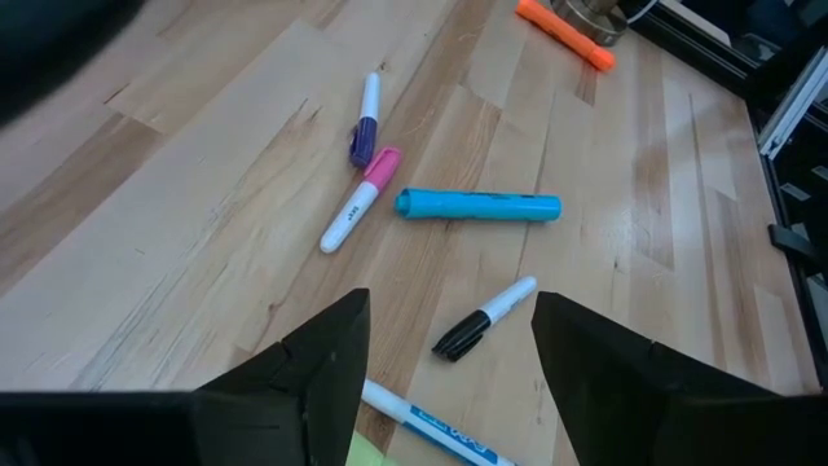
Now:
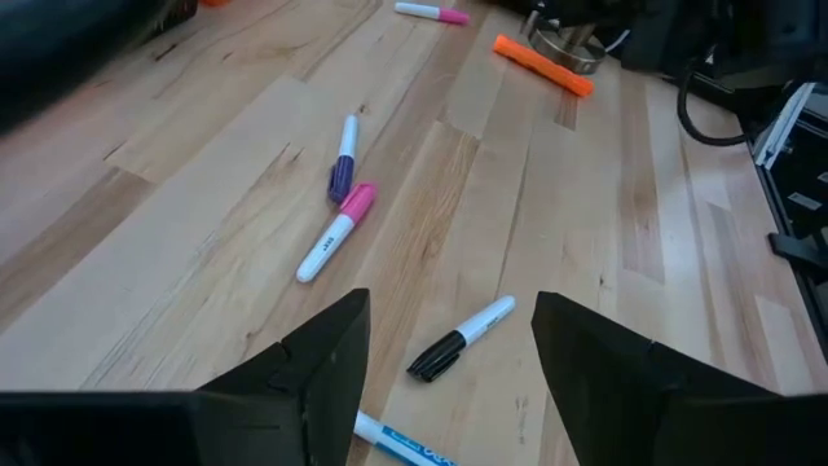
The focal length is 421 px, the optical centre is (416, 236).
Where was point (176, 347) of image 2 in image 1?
[196, 317]
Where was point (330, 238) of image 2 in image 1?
[355, 207]
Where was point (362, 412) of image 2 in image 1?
[391, 391]
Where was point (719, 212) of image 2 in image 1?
[725, 200]
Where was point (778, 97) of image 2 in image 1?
[789, 87]
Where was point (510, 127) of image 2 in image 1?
[531, 97]
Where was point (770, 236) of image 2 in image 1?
[770, 227]
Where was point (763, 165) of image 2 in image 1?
[768, 155]
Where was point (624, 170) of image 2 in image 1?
[639, 151]
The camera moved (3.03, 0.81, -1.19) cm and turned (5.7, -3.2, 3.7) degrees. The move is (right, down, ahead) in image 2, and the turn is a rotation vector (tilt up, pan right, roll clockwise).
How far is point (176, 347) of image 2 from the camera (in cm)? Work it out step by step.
Match in image 1: (196, 317)
Lens distortion: small
With the camera's turn undone = (196, 317) rotated by (-5.7, 3.2, -3.7) degrees = (227, 372)
Shift in x = 227 − 176 = 51 px
Pixels from centre = 227 − 416 = -189 px
Depth = (focal length × move right − pixels from centre × move ahead) ÷ shift = (421 × 3.03 − (-189) × (-1.19)) ÷ 51 = (1275.63 − 224.91) ÷ 51 = 1050.72 ÷ 51 = 20.6 cm
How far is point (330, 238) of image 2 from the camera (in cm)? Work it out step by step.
Match in image 1: (355, 207)
Lens distortion: small
With the camera's turn undone = (355, 207) rotated by (-5.7, 3.2, -3.7) degrees = (379, 252)
Shift in x = 379 − 330 = 49 px
Pixels from centre = 379 − 416 = -37 px
Depth = (focal length × move right − pixels from centre × move ahead) ÷ shift = (421 × 3.03 − (-37) × (-1.19)) ÷ 49 = (1275.63 − 44.03) ÷ 49 = 1231.6 ÷ 49 = 25.1 cm
